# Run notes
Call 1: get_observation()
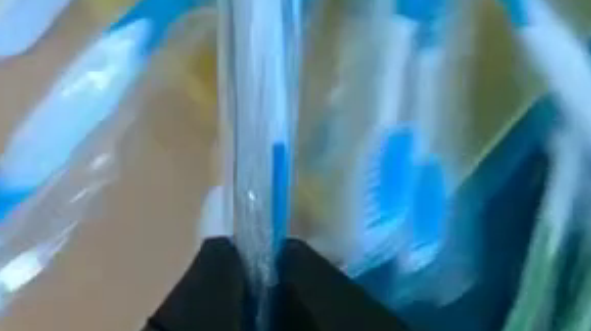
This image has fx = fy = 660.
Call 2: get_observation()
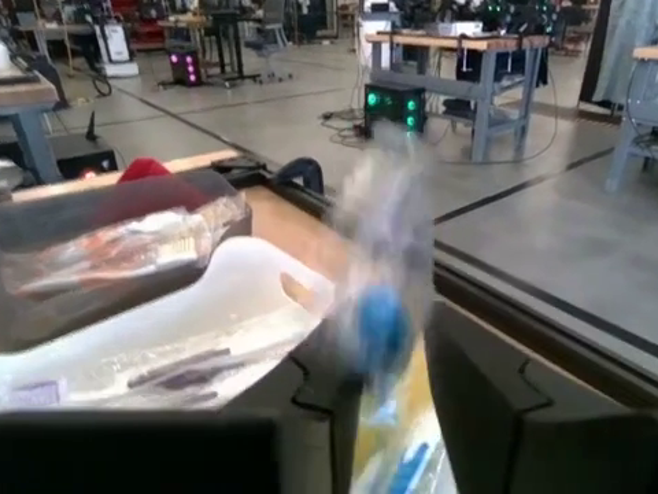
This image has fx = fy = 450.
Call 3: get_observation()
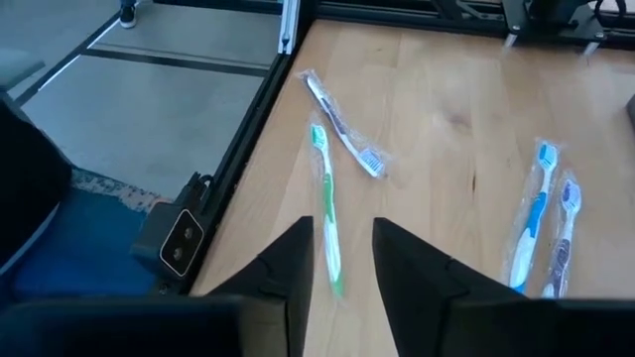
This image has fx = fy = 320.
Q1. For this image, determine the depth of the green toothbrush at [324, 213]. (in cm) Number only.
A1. 30.3

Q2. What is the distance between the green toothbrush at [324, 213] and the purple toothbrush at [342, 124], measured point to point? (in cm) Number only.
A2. 11.9

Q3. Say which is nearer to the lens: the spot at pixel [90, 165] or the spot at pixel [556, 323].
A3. spot at pixel [556, 323]

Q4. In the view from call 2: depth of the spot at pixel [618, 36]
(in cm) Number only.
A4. 408.7

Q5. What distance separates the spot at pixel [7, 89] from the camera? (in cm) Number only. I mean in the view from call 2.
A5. 148.7

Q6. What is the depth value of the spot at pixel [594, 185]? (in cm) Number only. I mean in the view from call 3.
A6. 32.0

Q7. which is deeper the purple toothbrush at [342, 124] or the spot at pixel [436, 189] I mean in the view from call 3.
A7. purple toothbrush at [342, 124]

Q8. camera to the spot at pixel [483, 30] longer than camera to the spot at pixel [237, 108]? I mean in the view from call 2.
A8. no

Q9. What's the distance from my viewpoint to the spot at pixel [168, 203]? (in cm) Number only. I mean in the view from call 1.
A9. 25.2

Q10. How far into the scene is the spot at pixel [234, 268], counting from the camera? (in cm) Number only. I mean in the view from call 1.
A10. 9.2

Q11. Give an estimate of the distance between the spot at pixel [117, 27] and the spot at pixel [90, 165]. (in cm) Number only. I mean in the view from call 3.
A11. 123.3

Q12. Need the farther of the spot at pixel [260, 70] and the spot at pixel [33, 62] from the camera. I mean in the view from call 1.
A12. spot at pixel [33, 62]

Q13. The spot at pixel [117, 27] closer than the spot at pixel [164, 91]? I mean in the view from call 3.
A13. no

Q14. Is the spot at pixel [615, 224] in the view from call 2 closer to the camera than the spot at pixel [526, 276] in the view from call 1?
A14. no

